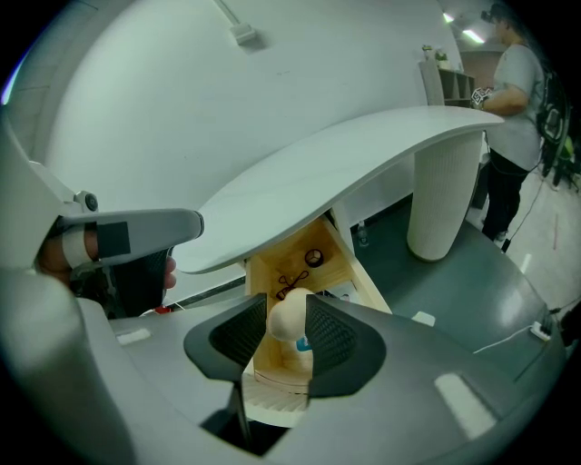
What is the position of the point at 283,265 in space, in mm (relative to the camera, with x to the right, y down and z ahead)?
(-16, 100, 377)

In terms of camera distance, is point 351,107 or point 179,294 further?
point 179,294

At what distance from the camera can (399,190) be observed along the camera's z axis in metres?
0.80

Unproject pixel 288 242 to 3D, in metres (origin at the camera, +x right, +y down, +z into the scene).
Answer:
(-0.003, 0.031, 0.344)

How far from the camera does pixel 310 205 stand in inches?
5.76

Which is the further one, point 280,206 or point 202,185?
point 202,185

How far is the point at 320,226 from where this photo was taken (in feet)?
1.08

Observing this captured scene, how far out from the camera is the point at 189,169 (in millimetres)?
561

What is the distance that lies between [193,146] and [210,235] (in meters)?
0.58

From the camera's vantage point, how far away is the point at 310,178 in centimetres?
19.8

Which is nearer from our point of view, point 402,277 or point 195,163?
point 195,163

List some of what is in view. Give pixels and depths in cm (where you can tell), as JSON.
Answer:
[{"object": "pale ball", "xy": [287, 319]}, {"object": "open drawer", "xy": [344, 254]}, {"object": "white table", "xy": [344, 163], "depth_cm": 18.6}]

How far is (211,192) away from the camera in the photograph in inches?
25.59

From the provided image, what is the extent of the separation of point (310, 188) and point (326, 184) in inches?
0.84

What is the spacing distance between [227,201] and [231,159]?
0.37 metres

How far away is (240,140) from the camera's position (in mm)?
540

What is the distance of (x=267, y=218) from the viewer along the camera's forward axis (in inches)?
6.68

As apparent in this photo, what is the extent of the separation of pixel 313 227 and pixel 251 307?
0.27 metres
